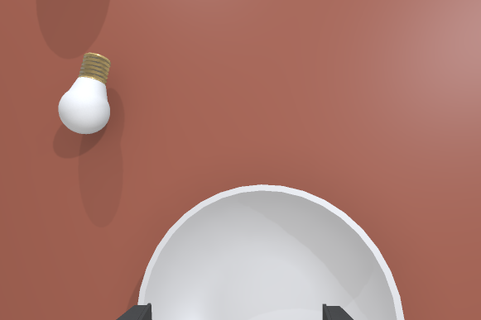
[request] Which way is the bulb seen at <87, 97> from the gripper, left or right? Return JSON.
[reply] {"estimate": "left"}
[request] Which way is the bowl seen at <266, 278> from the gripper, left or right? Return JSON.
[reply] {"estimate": "right"}
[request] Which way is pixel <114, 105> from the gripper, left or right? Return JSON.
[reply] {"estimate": "left"}
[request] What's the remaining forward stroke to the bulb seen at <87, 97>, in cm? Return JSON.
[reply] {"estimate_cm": 7.4}
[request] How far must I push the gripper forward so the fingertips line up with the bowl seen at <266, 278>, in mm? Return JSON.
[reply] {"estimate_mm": 50}
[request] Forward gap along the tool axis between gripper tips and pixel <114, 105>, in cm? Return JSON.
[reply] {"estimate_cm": 10.0}
